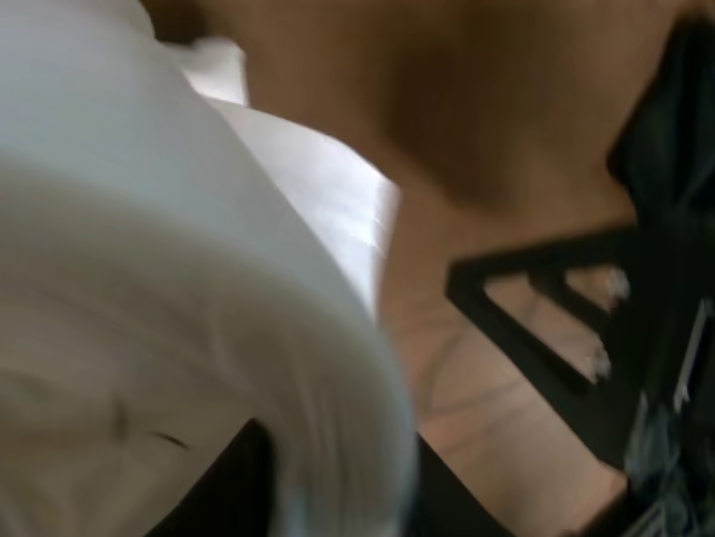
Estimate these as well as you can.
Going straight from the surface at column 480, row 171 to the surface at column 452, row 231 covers 4.2 cm.
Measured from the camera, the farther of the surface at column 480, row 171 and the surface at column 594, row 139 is the surface at column 594, row 139.
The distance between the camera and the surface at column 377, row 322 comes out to 26.3 cm.
